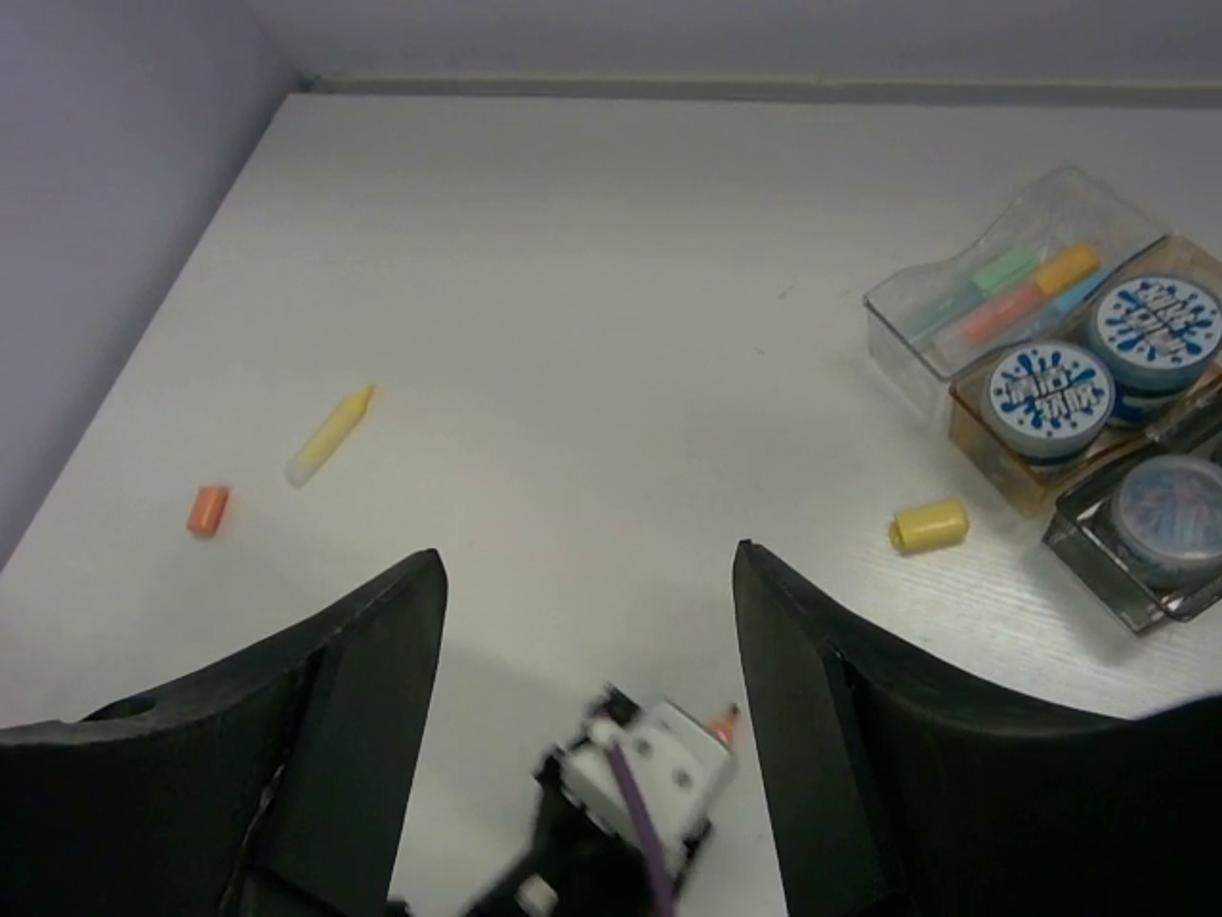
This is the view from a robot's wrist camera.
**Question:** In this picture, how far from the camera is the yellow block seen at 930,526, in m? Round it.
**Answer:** I'd say 0.45 meters.

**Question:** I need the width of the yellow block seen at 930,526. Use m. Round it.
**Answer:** The yellow block seen at 930,526: about 0.03 meters.

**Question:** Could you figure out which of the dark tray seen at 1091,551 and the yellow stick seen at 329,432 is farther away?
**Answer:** The yellow stick, it's more distant.

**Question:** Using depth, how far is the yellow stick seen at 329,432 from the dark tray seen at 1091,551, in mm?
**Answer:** It's about 554 millimeters.

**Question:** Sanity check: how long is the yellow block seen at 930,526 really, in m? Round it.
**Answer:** Looks like 0.05 meters.

